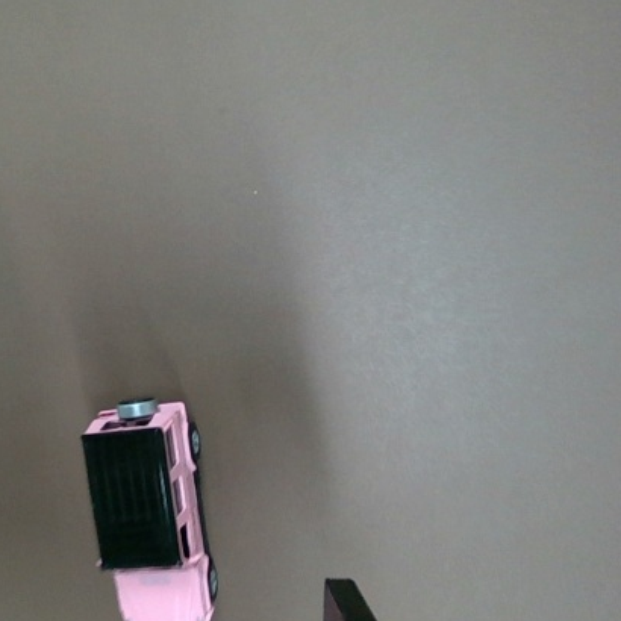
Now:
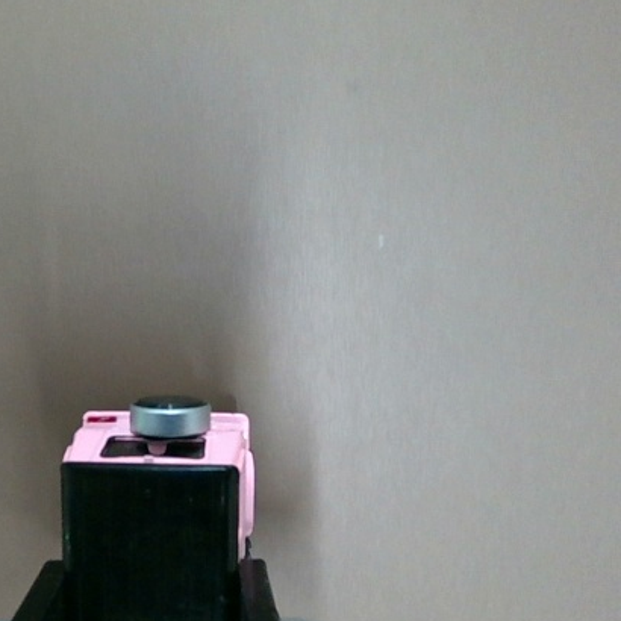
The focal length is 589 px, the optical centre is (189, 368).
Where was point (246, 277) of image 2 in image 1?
[184, 237]
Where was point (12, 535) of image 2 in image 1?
[92, 402]
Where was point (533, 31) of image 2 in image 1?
[305, 71]
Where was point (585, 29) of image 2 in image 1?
[332, 64]
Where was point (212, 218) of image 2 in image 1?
[161, 211]
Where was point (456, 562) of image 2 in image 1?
[334, 370]
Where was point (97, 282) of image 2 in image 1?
[110, 258]
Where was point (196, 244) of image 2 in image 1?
[155, 226]
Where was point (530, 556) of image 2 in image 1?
[376, 358]
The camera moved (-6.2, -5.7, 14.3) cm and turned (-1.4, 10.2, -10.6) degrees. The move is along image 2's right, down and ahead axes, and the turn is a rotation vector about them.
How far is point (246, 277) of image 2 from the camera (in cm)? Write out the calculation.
In image 1: (184, 237)
Lens distortion: small
Corrected for the turn = (184, 237) rotated by (1.4, -10.2, 10.6) degrees = (104, 211)
Disparity in x = 104 - 246 = -142 px
Pixels from centre = 104 - 189 = -85 px
Depth = (focal length · move right - pixels from centre · move ahead) / disparity = (589 · (-6.2) - (-85) · 14.3) / (-142) = (-3651.8 - (-1215.5)) / (-142) = -2436.3 / (-142) = 17.2 cm
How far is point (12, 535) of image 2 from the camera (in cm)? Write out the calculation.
In image 1: (92, 402)
Lens distortion: small
Corrected for the turn = (92, 402) rotated by (1.4, -10.2, 10.6) degrees = (-23, 360)
Disparity in y = 360 - 535 = -175 px
Pixels from centre = 360 - 368 = -8 px
Depth = (focal length · move down - pixels from centre · move ahead) / disparity = (589 · (-5.7) - (-8) · 14.3) / (-175) = (-3357.3 - (-114.4)) / (-175) = -3242.9 / (-175) = 18.5 cm
